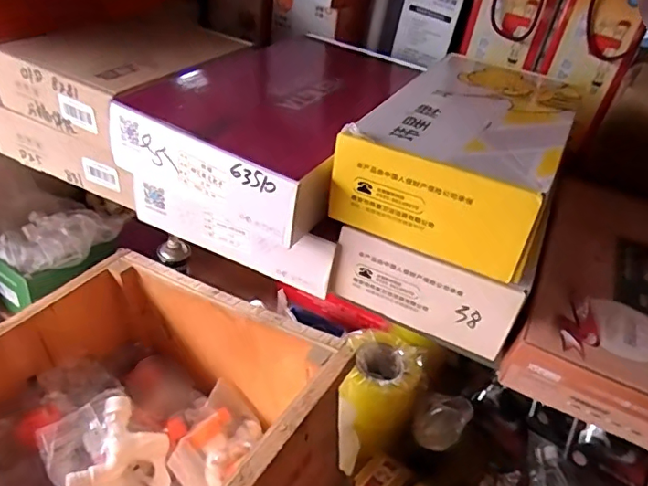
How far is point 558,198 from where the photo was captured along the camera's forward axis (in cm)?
65.8

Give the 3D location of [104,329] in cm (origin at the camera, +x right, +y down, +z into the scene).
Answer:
(-28.2, 11.1, 67.6)

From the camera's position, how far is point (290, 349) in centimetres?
63.3

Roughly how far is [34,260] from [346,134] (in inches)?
31.90

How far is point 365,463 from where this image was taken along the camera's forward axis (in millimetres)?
900

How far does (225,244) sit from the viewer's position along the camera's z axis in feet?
1.843

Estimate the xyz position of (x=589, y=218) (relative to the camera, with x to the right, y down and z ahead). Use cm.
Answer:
(32.2, -2.9, 63.8)

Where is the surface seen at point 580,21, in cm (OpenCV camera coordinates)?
(36.6, -31.6, 74.8)

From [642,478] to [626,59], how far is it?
72.0 centimetres

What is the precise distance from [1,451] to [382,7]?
2.651ft

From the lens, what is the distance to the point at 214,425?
23.89 inches

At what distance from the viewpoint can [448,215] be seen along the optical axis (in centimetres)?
43.1

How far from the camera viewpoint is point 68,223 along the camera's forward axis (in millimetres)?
1038

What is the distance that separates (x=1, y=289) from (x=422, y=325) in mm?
955

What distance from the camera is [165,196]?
0.560 metres

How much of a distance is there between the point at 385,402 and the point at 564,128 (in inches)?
20.46

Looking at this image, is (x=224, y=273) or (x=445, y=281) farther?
(x=224, y=273)

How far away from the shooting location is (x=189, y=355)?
2.239 feet

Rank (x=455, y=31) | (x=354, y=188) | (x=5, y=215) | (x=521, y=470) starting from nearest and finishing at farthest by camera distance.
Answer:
(x=354, y=188) → (x=455, y=31) → (x=521, y=470) → (x=5, y=215)

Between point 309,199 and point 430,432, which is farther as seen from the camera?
point 430,432

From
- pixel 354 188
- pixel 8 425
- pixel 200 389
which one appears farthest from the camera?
pixel 200 389

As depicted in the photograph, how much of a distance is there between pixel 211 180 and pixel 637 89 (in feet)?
1.894

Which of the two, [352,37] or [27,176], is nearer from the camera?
[352,37]
